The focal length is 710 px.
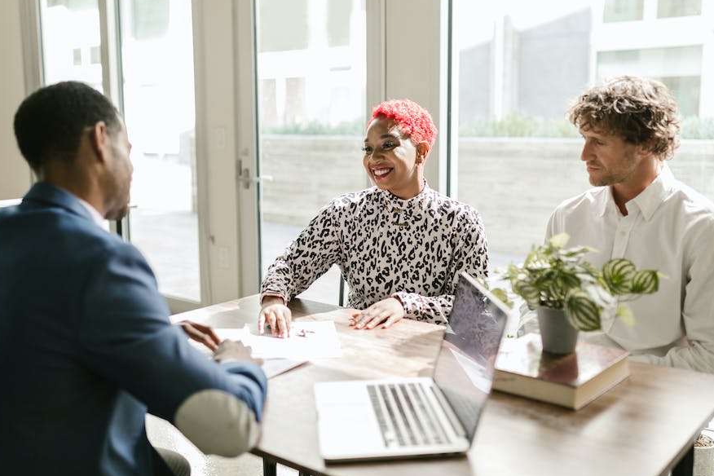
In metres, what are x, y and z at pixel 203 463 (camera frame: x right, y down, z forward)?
(-0.53, 0.77, 2.43)

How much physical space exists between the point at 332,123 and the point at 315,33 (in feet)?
1.46

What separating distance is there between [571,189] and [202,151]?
209 cm

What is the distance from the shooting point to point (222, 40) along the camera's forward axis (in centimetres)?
374

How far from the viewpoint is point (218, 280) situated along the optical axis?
159 inches

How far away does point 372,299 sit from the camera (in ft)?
6.98

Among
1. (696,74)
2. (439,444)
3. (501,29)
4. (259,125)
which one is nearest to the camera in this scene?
(439,444)

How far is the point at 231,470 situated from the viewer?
2.38 metres

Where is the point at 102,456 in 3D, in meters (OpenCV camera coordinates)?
(-0.36, 0.31, 1.01)

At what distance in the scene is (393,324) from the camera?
1760mm

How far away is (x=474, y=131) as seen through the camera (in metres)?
3.03

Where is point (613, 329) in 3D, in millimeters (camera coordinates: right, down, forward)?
(671, 240, 1849)

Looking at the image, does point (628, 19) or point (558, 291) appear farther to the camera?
point (628, 19)

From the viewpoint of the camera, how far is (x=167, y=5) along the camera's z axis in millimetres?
4146

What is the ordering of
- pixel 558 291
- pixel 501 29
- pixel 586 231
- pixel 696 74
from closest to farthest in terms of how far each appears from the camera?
pixel 558 291
pixel 586 231
pixel 696 74
pixel 501 29

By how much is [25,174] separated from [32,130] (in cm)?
455

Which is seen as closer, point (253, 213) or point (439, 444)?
point (439, 444)

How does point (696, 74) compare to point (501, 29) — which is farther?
point (501, 29)

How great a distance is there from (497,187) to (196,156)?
187 centimetres

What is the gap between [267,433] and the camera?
1.16 meters

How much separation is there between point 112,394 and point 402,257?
1167 millimetres

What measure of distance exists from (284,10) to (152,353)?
288cm

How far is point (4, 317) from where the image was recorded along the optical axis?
97cm
